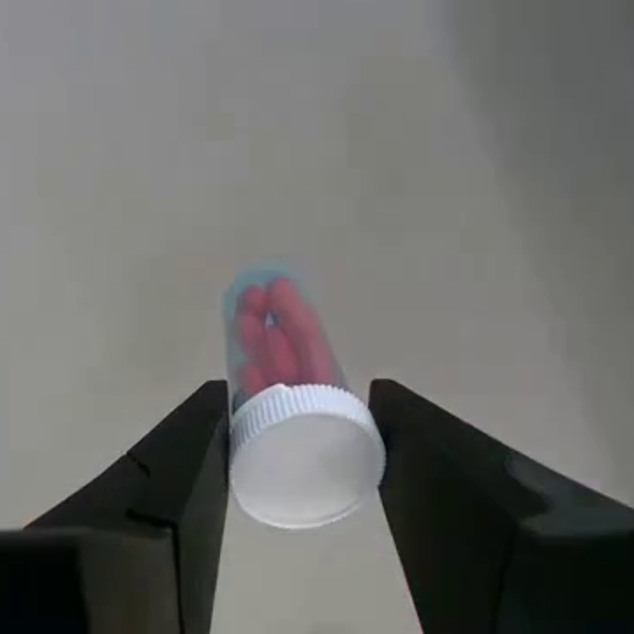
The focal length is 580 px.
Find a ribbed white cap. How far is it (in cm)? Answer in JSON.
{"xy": [307, 446], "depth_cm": 9.0}
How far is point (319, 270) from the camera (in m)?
0.184
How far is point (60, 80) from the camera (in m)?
0.180
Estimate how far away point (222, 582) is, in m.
0.208
